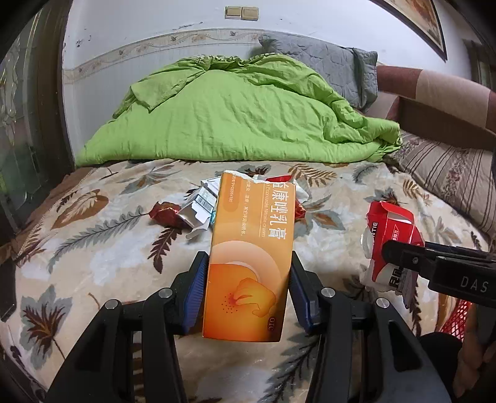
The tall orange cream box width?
roughly 45 mm
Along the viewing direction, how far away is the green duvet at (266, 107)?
Estimated at 618 mm.
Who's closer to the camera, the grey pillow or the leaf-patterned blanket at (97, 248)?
The leaf-patterned blanket is nearer.
